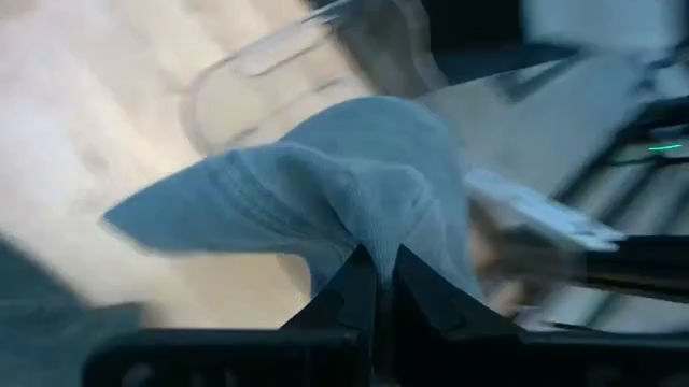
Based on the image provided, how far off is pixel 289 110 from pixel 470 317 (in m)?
0.28

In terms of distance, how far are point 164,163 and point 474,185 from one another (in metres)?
0.27

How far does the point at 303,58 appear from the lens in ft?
1.06

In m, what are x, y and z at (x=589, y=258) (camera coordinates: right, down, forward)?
(0.180, 0.046, 0.257)

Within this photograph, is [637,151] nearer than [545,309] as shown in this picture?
No

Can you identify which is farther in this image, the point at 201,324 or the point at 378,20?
the point at 378,20

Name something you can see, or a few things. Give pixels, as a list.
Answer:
- cap (324, 183)
- brim (178, 216)

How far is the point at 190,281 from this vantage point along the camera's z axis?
27.5 centimetres

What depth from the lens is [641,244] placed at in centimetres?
23.4

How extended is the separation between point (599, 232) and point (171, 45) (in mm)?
376

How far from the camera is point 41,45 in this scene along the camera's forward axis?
0.27 m

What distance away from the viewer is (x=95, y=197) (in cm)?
26.5

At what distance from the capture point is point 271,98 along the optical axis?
31.1 cm

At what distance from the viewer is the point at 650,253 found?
0.731ft

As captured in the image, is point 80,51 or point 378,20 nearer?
point 80,51

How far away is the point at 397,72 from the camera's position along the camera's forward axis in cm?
34.1

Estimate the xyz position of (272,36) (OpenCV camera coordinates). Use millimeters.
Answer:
(-69, -148, 318)

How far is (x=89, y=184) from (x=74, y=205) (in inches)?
0.74
